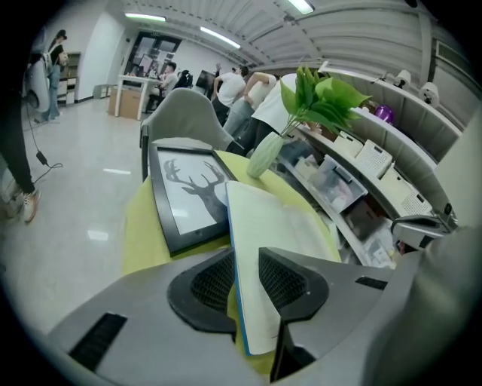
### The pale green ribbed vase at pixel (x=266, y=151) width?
5.3 centimeters.

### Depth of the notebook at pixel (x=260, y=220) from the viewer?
14.2 centimeters.

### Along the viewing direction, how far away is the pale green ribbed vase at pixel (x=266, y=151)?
26.4 centimeters.

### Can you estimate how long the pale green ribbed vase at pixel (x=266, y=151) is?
12.4 centimeters.

